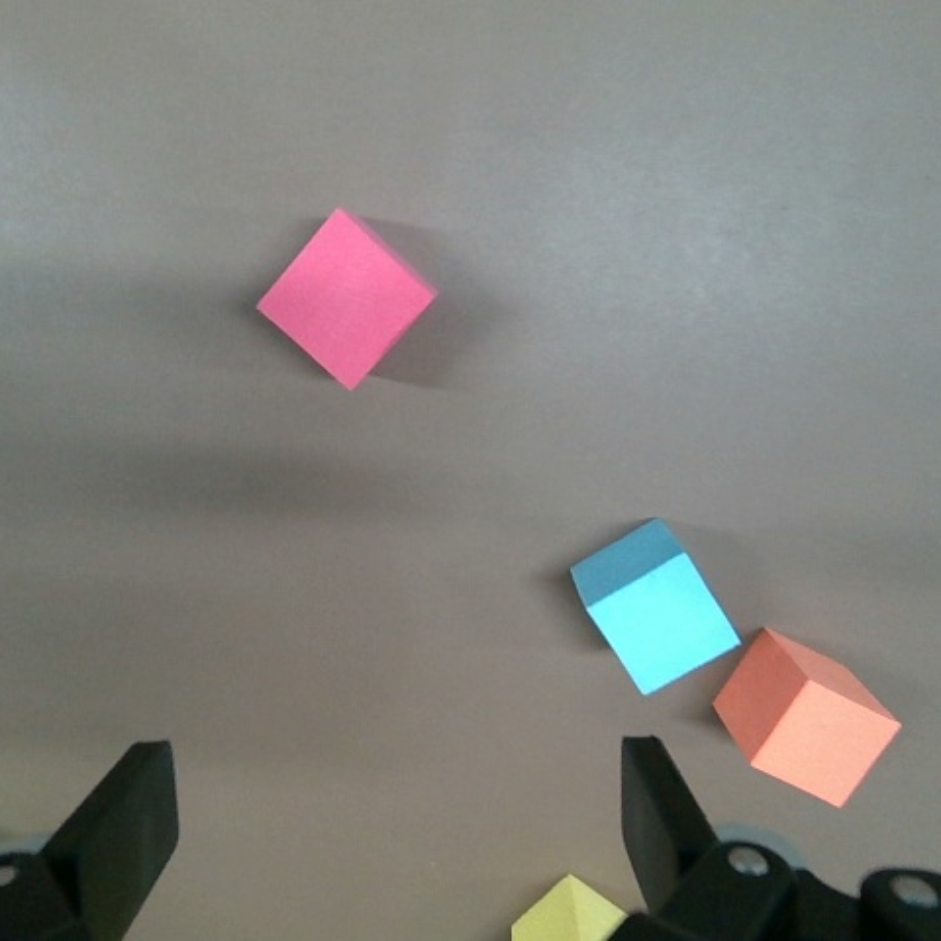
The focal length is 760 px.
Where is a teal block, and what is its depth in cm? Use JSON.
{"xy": [655, 608], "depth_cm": 38.8}
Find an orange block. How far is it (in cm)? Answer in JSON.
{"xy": [804, 716], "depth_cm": 39.8}
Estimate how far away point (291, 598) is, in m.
0.454
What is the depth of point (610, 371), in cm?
41.6
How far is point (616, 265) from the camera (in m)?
0.401
